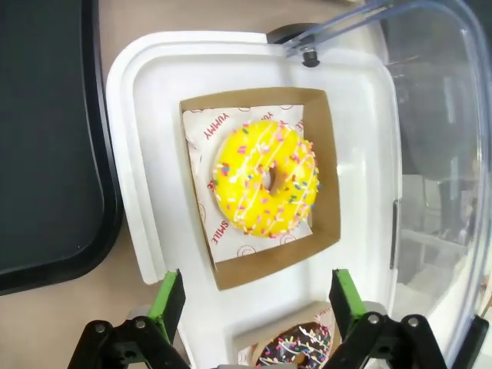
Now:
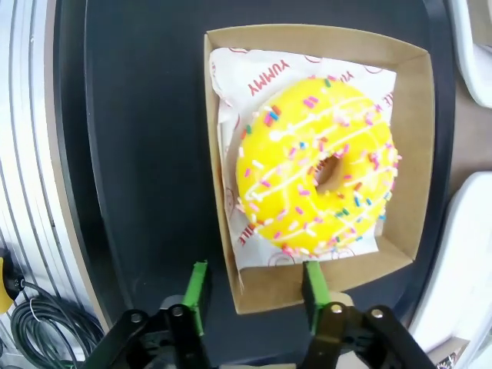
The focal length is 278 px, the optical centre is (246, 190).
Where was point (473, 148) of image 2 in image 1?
[165, 21]
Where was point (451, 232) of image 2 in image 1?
[109, 105]
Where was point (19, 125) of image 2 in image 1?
out of view
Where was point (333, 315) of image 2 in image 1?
on the gripper
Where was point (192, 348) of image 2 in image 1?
on the gripper
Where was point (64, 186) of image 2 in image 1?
out of view
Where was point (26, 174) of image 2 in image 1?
out of view
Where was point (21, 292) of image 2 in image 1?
out of view
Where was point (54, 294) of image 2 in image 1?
out of view
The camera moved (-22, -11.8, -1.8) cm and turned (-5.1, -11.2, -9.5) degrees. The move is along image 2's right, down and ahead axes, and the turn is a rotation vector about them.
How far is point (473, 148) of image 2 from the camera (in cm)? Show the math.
Same point in image 1: (165, 21)
Lens distortion: too large to triangulate
Depth by eye ≈ 19.9 cm
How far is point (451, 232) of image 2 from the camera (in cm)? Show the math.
Same point in image 1: (109, 105)
Lens distortion: too large to triangulate
Depth by eye ≈ 18.7 cm
